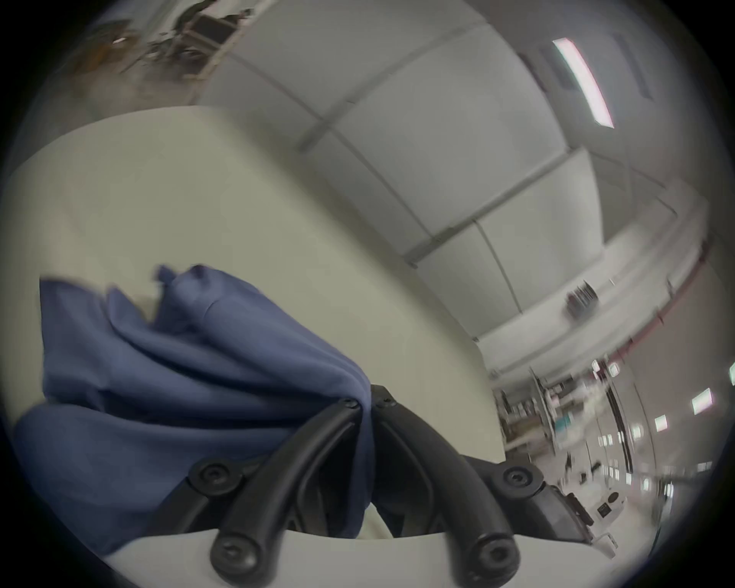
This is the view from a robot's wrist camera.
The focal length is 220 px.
Input: At what distance from the camera does the spot at pixel <333, 200> appear?
1. 37.9 cm
2. 75.4 cm
3. 26.9 cm
4. 53.5 cm
Output: 2. 75.4 cm
Input: Is it the spot at pixel <515, 337> or the spot at pixel <313, 245> that's farther from the camera?
1. the spot at pixel <515, 337>
2. the spot at pixel <313, 245>
Output: 1. the spot at pixel <515, 337>
Input: Does the gap between the lens and the spot at pixel <479, 144> exceed 200 cm?
1. Yes
2. No
Output: 2. No
Input: If I'm looking through this camera, how far away is the spot at pixel <530, 329>?
1. 647.8 cm
2. 370.5 cm
3. 211.8 cm
4. 1132.9 cm
Output: 3. 211.8 cm
Input: What's the straight distance from the spot at pixel <530, 329> over to the spot at pixel <356, 175>?
1. 249.6 cm
2. 511.2 cm
3. 1047.0 cm
Output: 1. 249.6 cm
Input: Where along the depth axis is the spot at pixel <351, 127>, counting from the camera?
1. 58.0 cm
2. 95.6 cm
3. 157.8 cm
4. 35.1 cm
Output: 2. 95.6 cm
Input: Please determine how far apart the spot at pixel <313, 245> and the spot at pixel <515, 337> are.
1. 265.5 cm
2. 405.6 cm
Output: 1. 265.5 cm
